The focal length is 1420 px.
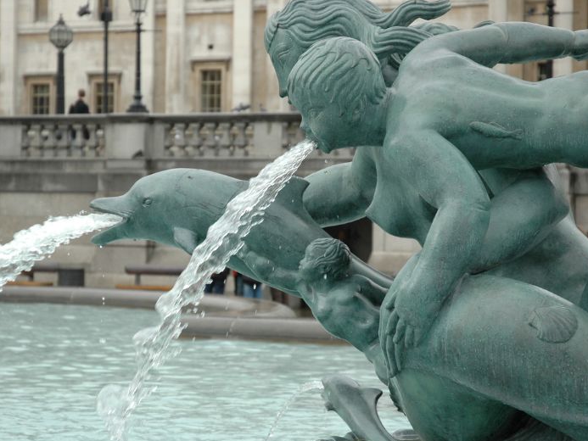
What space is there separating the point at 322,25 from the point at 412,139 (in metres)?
0.68

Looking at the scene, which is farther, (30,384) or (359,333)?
(30,384)

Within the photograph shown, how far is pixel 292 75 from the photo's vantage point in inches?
174

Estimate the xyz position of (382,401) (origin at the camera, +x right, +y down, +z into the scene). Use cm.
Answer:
(53, 108, 849)

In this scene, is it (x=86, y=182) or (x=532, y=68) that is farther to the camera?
(x=532, y=68)

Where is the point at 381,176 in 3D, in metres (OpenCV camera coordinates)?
(0.29, -0.15, 4.74)

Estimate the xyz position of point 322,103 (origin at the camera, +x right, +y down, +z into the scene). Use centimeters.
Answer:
(9, -36, 437)

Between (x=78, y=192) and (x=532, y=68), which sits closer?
(x=78, y=192)

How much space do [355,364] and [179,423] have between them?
307 cm

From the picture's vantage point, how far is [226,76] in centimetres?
5143

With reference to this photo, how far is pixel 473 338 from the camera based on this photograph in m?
4.13

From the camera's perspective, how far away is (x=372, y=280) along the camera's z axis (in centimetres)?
507

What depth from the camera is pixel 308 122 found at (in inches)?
175

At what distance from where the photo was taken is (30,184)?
2651 centimetres

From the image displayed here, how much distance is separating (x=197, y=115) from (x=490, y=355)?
21.0 meters

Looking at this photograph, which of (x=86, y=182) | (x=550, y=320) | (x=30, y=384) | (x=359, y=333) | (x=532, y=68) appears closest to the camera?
(x=550, y=320)

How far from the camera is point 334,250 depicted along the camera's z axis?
193 inches

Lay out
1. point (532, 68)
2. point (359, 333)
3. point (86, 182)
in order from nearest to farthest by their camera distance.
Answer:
point (359, 333) < point (86, 182) < point (532, 68)

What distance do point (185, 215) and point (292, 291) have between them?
496 mm

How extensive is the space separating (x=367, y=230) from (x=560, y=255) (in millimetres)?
21620

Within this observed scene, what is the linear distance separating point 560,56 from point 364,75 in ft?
2.41

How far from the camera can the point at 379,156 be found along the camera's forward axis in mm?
4685

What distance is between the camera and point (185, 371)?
32.7ft
